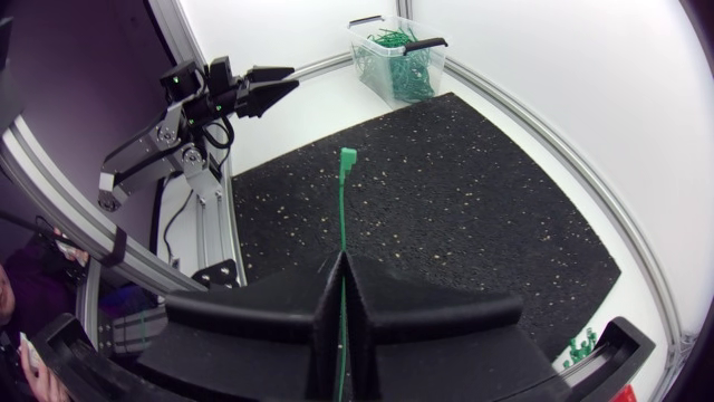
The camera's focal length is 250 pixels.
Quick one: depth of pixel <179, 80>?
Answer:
11.6 in
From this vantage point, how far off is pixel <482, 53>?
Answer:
22.0 in
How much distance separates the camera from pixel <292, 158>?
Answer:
20.9 in
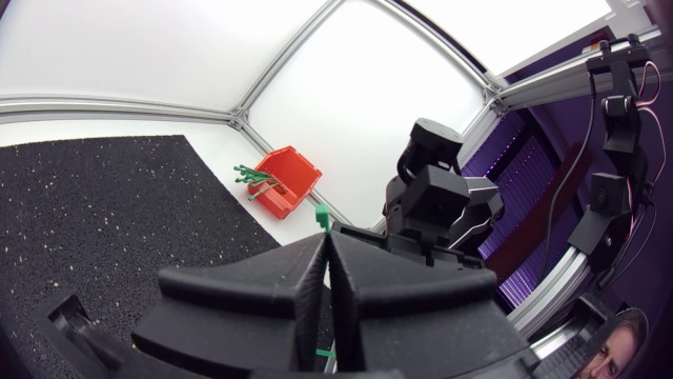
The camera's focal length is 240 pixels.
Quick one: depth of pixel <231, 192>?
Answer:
22.0 in
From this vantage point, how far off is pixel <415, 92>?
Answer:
30.6 in
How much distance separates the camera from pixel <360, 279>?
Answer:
1.8 in
